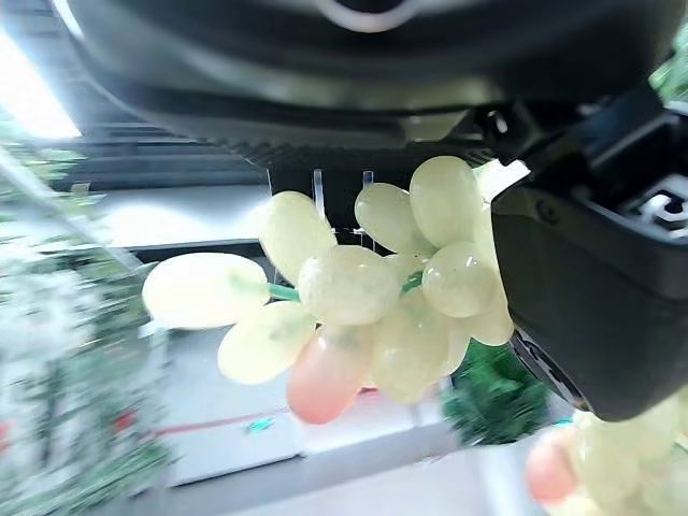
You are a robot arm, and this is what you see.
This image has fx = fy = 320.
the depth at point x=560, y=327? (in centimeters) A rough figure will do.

7 centimeters

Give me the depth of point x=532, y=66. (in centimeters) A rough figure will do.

4 centimeters

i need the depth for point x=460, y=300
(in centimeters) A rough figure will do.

8 centimeters

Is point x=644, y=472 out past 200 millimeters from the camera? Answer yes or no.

no

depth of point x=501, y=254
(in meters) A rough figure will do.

0.08 meters

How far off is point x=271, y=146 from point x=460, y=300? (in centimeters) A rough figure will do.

6 centimeters

